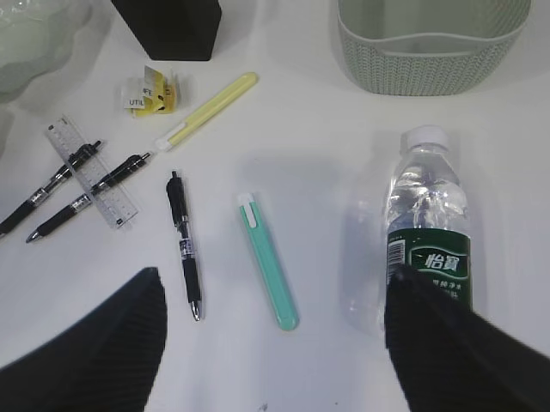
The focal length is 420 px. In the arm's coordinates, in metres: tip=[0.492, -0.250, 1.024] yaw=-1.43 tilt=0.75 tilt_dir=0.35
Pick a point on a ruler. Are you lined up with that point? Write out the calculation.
Ruler: at (94, 172)
Going straight down, the gripper lands at: (323, 305)
Error right in the picture ≈ -0.234 m
Error up in the picture ≈ 0.139 m
Picture right, in the arm's axes = (cos(yaw), sin(yaw)) = (cos(-1.43), sin(-1.43)) = (0.140, -0.990)
Picture up, in the arm's axes = (-sin(yaw), cos(yaw)) = (0.990, 0.140)
Move = error right · picture right + error up · picture up = -0.234 · (0.140, -0.990) + 0.139 · (0.990, 0.140) = (0.105, 0.251) m
Target = tip + move = (0.492, -0.250) + (0.105, 0.251) = (0.597, 0.001) m
Length of the move = √(0.105² + 0.251²) = 0.272 m
Lined up (within 0.02 m)? 0.272 ≥ 0.02, so no
